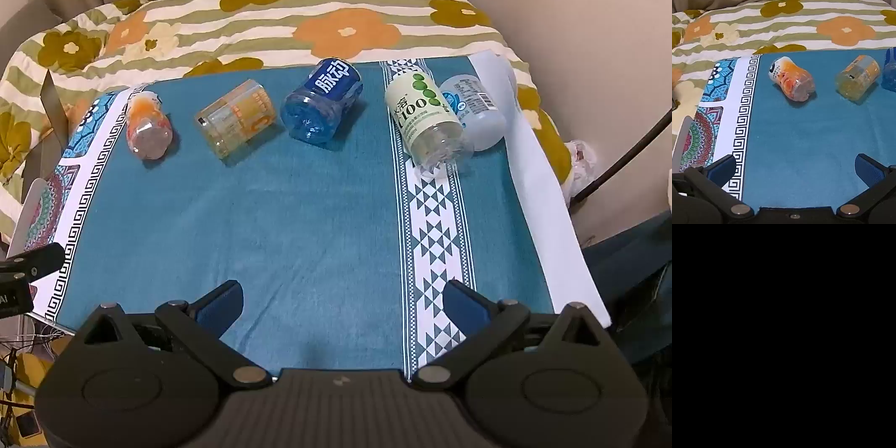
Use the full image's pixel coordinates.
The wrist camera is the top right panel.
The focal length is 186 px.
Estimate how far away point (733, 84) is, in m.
0.405
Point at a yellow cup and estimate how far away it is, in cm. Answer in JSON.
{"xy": [858, 77], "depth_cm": 30.7}
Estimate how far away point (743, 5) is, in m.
1.129
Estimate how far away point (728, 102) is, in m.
0.375
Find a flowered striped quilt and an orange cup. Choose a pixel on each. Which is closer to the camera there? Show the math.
Flowered striped quilt: at (799, 16), depth ≈ 91.6 cm
Orange cup: at (793, 80), depth ≈ 31.9 cm
Compare the depths: 31.9 < 91.6
Closer to the camera: orange cup
